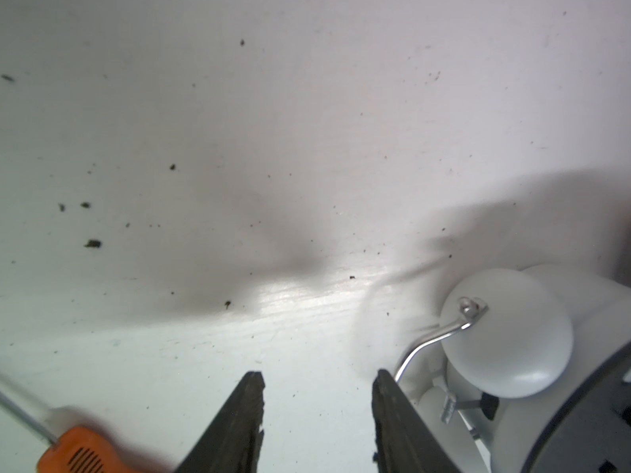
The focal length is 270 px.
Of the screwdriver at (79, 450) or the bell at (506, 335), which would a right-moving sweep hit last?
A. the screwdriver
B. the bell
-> B
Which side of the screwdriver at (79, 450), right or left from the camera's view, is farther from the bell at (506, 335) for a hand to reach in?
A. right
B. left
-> B
